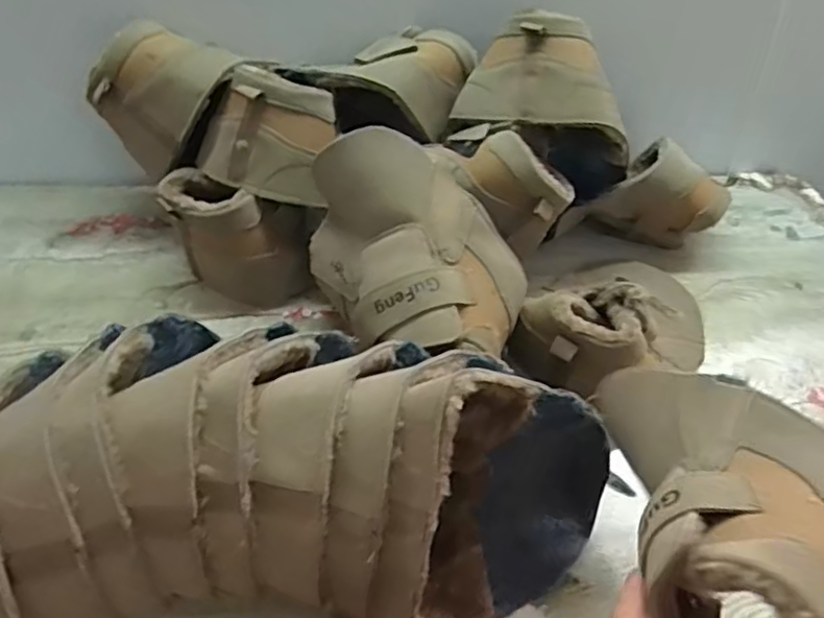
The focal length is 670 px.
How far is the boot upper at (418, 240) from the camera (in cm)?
58.8
